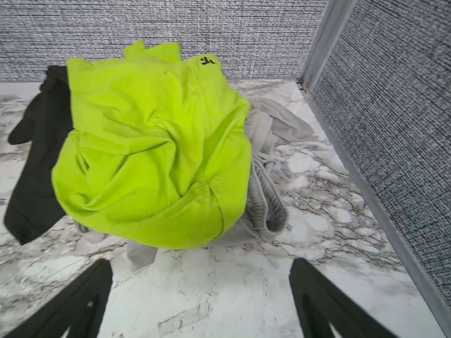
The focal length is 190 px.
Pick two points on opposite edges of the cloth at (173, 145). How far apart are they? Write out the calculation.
Physical size ≈ 24.2 cm
Edges: (71, 131), (251, 156)
Size in pixels = √((251 - 71)² + (156 - 131)²) = 182 px
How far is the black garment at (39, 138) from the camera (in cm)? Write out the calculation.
Physical size ≈ 24.6 cm
Edges: (30, 241), (45, 79)
Size in pixels = √((45 - 30)² + (241 - 79)²) = 163 px
Depth = focal length × physical size / size in pixels = 190 × 24.6 / 163 = 28.7 cm
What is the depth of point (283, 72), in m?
0.534
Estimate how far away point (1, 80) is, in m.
0.510
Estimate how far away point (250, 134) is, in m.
0.341
